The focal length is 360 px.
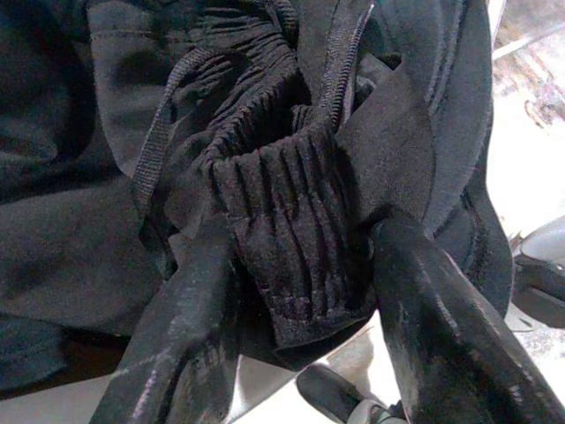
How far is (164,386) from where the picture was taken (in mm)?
53

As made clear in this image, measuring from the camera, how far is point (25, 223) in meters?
0.11

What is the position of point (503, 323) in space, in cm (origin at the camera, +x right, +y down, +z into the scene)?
(3.6, 1.8, 5.9)

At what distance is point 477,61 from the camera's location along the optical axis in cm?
11.1

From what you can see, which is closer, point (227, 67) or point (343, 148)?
point (343, 148)

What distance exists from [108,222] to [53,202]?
0.057 feet

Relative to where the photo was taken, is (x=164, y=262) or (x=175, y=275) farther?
(x=164, y=262)

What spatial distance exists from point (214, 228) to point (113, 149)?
0.06 meters

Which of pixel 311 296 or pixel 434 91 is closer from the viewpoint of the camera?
pixel 311 296

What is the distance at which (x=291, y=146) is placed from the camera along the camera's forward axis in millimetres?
75

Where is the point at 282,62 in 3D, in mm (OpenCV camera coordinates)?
(-1, -48, 112)

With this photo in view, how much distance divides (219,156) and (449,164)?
2.59 inches

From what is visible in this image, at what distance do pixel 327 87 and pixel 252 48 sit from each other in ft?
0.13

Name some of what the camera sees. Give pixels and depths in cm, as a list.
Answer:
- cloth (291,238): 7.6 cm

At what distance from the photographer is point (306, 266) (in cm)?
7.7

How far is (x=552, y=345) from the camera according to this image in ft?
2.18

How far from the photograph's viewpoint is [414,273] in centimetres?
6.7

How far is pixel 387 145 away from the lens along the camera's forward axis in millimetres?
93
